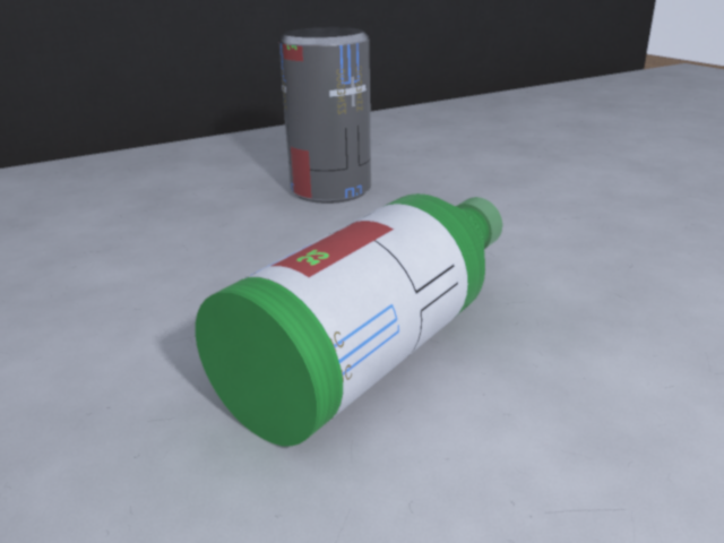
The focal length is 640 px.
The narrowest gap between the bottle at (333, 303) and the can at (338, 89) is 0.130 m.
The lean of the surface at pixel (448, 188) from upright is 90°.
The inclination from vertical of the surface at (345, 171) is 0°.
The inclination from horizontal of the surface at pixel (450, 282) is 76°.
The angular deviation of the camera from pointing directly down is 63°.
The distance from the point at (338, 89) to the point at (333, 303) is 0.256 m.
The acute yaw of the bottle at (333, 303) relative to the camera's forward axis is 39°.
